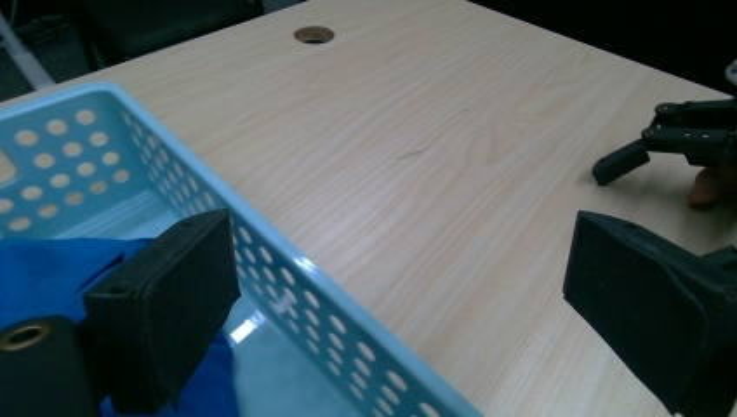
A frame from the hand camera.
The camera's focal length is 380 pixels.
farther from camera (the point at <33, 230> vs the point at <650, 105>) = the point at <650, 105>
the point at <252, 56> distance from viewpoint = 42 centimeters
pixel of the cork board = can't see any cork board
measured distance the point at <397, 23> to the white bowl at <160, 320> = not in view
